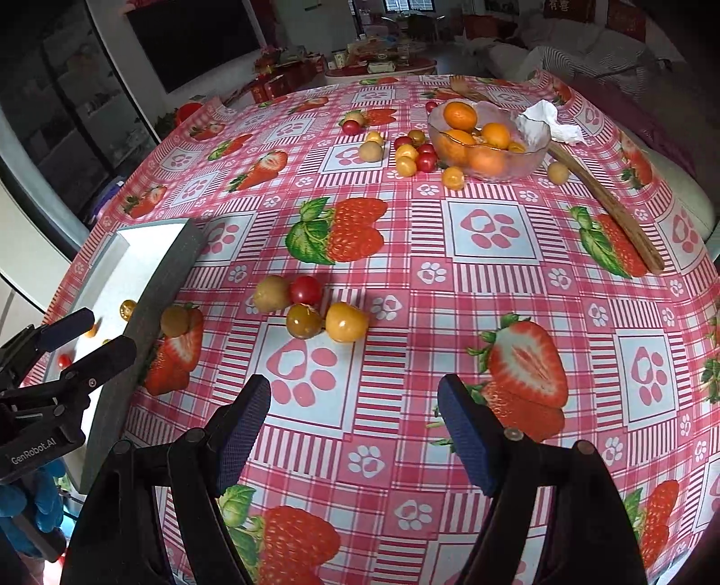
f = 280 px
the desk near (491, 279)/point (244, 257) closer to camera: desk near (491, 279)
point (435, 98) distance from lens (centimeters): 35.4
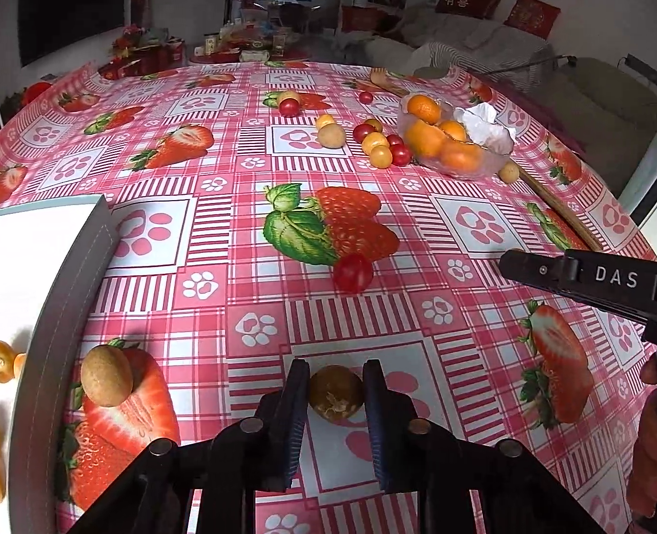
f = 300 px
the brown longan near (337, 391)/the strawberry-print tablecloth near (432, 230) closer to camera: brown longan
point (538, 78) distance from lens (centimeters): 111.3
